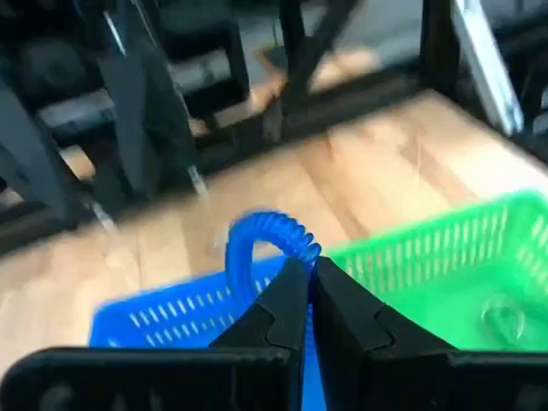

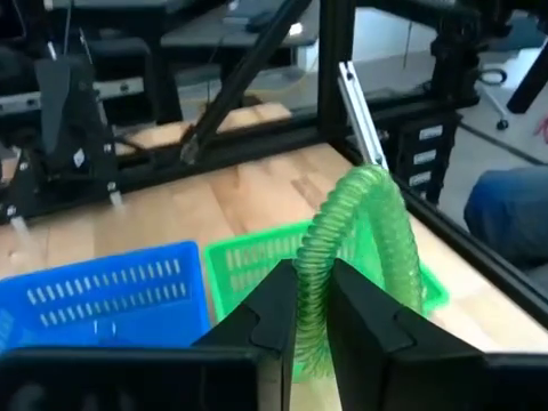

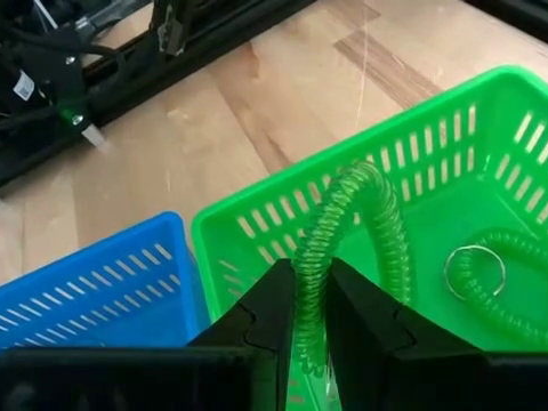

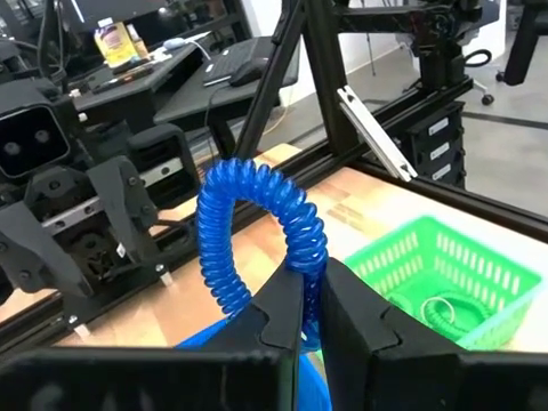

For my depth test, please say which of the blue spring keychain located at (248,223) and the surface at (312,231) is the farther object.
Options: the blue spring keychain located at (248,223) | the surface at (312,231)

the blue spring keychain located at (248,223)

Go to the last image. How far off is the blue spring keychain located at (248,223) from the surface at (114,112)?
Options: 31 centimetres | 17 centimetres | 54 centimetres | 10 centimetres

54 centimetres

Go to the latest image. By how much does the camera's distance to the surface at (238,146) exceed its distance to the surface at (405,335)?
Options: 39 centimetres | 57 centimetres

39 centimetres

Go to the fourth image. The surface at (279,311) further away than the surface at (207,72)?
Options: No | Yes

No

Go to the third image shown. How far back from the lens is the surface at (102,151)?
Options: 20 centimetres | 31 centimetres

31 centimetres

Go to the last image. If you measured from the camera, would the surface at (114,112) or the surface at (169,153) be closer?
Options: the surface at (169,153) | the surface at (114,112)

the surface at (169,153)

